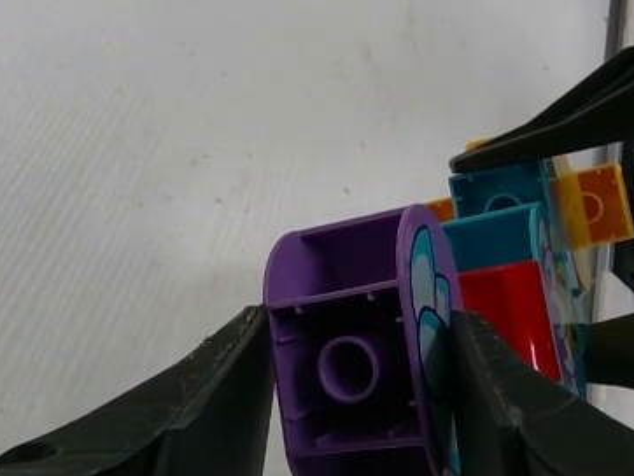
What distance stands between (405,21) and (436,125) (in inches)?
2.71

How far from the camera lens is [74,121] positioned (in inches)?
11.23

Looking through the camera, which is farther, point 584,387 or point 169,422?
point 584,387

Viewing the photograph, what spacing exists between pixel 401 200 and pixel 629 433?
0.331m

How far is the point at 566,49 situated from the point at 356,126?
0.952ft

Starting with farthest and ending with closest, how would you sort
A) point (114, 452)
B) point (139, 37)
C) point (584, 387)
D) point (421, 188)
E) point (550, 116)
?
1. point (421, 188)
2. point (139, 37)
3. point (550, 116)
4. point (584, 387)
5. point (114, 452)

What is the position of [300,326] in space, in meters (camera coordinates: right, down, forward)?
(-0.003, 0.019, 0.145)

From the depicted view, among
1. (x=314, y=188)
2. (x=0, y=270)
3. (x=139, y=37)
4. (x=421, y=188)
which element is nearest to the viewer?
(x=0, y=270)

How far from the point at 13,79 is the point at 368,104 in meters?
0.194

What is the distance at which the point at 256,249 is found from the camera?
1.084 feet

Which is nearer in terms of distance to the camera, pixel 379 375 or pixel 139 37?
pixel 379 375

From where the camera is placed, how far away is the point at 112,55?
302 mm

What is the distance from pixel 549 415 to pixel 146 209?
0.239 m

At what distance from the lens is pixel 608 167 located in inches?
10.26

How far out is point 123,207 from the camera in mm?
291

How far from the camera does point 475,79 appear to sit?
477mm

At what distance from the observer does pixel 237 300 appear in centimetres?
31.8

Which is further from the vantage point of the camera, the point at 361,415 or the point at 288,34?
the point at 288,34

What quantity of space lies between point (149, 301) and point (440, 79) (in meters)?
0.256

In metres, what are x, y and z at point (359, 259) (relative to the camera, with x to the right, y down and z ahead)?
(0.010, 0.005, 0.155)

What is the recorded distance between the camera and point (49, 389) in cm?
26.0

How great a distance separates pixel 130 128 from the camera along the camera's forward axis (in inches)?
11.80

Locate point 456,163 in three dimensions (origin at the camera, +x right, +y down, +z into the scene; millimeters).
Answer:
(45, -24, 218)
